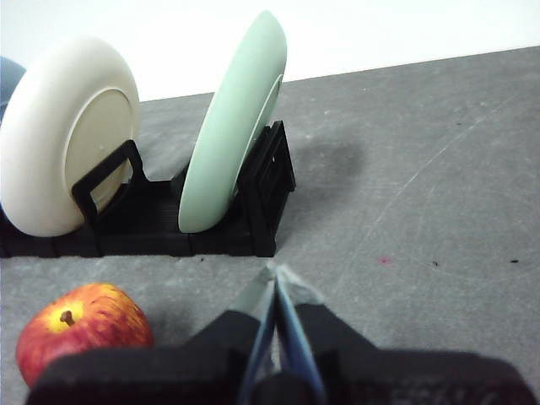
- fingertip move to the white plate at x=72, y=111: Left 16.7 centimetres, up 2.8 centimetres, forward 20.4 centimetres
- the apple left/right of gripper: Left
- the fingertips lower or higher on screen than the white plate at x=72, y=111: Lower
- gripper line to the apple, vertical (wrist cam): Down 6.8 centimetres
